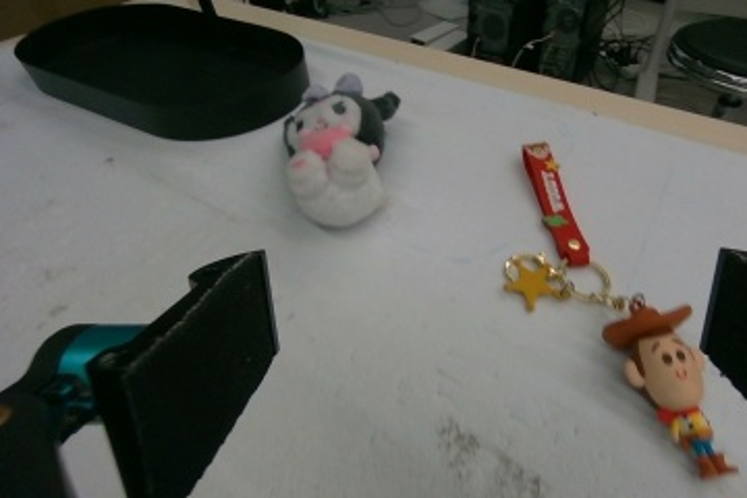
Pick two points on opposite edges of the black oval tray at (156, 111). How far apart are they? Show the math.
True size ≈ 25.3 cm
Edges: (31, 80), (307, 64)
Apparent size = √((307 − 31)² + (80 − 64)²) = 276 px
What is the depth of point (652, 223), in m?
0.280
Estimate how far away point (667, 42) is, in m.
1.705
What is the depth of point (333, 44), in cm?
52.5
